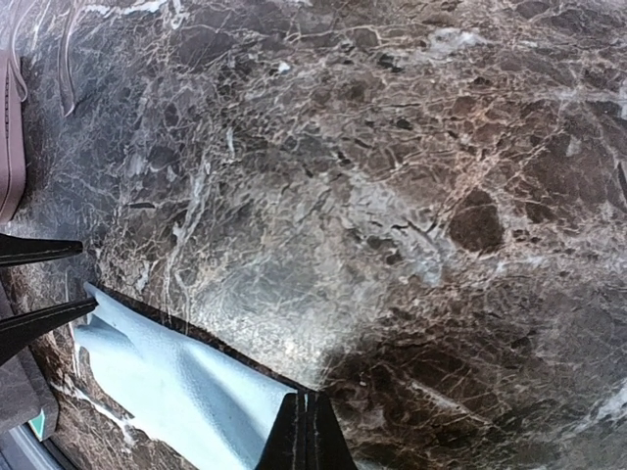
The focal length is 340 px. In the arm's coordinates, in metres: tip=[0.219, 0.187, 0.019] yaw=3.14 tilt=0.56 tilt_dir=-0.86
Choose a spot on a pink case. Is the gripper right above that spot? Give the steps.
Pink case: pixel (16, 173)
Where the gripper would land: (319, 389)
Offset right in the picture ≈ -0.228 m
Offset up in the picture ≈ 0.095 m
Picture right, in the arm's axes = (cos(yaw), sin(yaw)) = (cos(3.14), sin(3.14)) = (-1.000, 0.002)
Picture up, in the arm's axes = (-sin(yaw), cos(yaw)) = (-0.002, -1.000)
Move = offset right × picture right + offset up × picture up = -0.228 × (-1.000, 0.002) + 0.095 × (-0.002, -1.000) = (0.228, -0.095) m
Goal = tip + move = (0.219, 0.187) + (0.228, -0.095) = (0.447, 0.092) m
Length of the move = √(0.228² + (-0.095)²) = 0.247 m
Lined up (within 0.02 m)? 0.247 ≥ 0.02, so no
